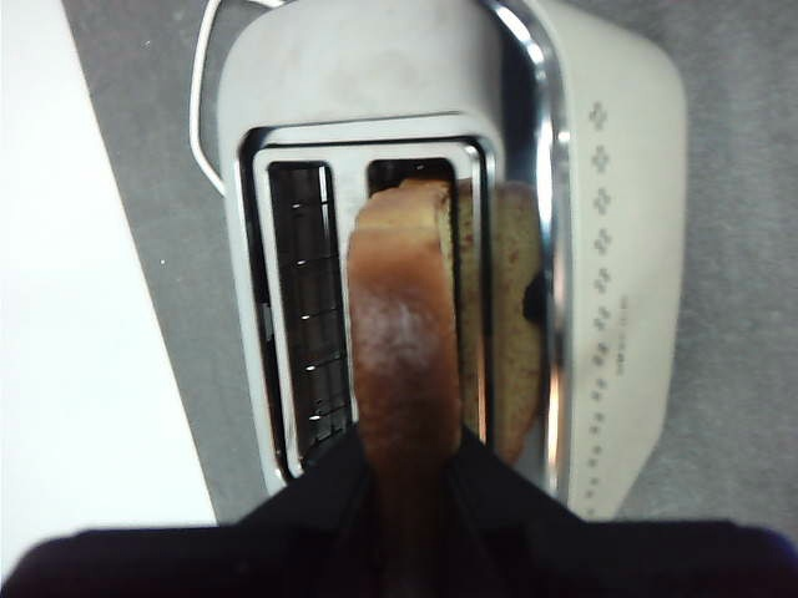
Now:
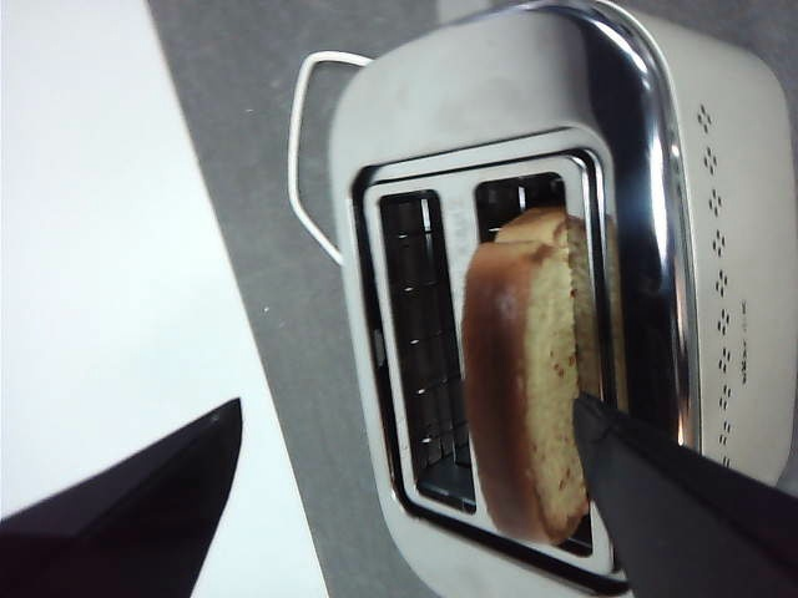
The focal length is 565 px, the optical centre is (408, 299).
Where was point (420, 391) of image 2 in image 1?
[310, 368]
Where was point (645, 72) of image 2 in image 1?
[540, 64]
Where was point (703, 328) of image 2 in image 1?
[579, 323]
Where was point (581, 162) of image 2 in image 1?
[474, 150]
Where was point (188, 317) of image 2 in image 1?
[74, 265]
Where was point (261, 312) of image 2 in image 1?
[157, 264]
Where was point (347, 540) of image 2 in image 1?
[244, 499]
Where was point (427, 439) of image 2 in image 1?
[315, 416]
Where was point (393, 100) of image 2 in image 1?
[286, 58]
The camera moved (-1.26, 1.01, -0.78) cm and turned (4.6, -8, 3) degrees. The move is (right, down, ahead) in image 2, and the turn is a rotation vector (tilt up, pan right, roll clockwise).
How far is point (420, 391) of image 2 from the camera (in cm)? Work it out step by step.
Same point in image 1: (310, 368)
Lens distortion: small
Without the rotation = (310, 368) rotated by (-4.6, 8, -3) degrees = (394, 416)
Disparity in x = 394 − 420 = -26 px
Pixels from centre = 394 − 408 = -14 px
Depth = (focal length × move right − pixels from centre × move ahead) ÷ disparity = (565 × (-1.26) − (-14) × (-0.78)) ÷ (-26) = (-711.9 − 10.92) ÷ (-26) = -722.82 ÷ (-26) = 27.8 cm
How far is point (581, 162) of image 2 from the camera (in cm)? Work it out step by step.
Same point in image 1: (474, 150)
Lens distortion: small
Without the rotation = (474, 150) rotated by (-4.6, 8, -3) degrees = (547, 189)
Disparity in x = 547 − 581 = -34 px
Pixels from centre = 547 − 408 = 139 px
Depth = (focal length × move right − pixels from centre × move ahead) ÷ disparity = (565 × (-1.26) − 139 × (-0.78)) ÷ (-34) = (-711.9 − (-108.42)) ÷ (-34) = -603.48 ÷ (-34) = 17.7 cm
